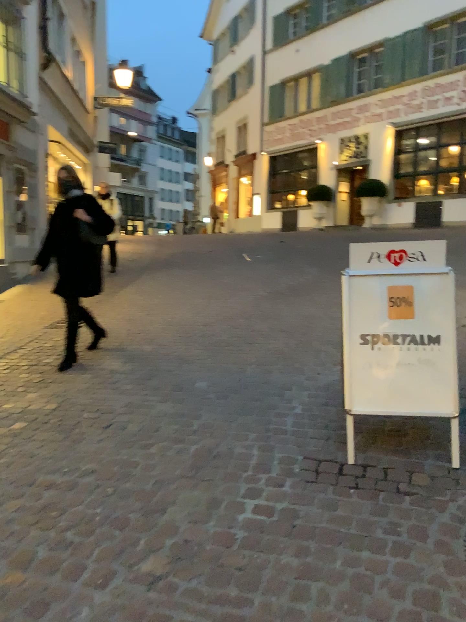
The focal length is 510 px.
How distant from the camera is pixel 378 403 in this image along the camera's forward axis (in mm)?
2572

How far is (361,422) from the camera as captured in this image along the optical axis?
2.87 metres

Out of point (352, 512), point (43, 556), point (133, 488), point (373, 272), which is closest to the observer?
point (43, 556)

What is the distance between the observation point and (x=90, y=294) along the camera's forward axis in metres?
4.43

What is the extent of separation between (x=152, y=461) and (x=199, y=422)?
1.59 ft

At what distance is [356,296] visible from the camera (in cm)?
267

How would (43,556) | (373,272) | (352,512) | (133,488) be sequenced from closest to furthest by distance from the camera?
(43,556) → (352,512) → (133,488) → (373,272)

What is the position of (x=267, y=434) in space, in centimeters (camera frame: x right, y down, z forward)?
(20, 74, 290)

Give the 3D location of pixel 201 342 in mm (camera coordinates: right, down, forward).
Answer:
(-285, 359, 4789)

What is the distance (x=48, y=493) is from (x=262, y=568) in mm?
1130

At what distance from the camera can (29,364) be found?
4512mm

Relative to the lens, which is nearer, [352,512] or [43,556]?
[43,556]

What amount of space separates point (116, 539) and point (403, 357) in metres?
1.57

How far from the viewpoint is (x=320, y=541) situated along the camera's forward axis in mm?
1978

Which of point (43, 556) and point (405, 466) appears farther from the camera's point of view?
point (405, 466)

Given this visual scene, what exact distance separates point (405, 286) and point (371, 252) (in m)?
0.25

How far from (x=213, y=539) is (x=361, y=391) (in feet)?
3.46

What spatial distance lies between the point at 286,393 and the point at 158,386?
942 millimetres

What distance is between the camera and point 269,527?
82.0 inches

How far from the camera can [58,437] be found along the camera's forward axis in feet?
9.88

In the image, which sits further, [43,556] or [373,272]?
[373,272]

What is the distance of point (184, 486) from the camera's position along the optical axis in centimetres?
243

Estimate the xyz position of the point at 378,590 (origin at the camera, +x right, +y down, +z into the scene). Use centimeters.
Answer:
(49, 96, 173)
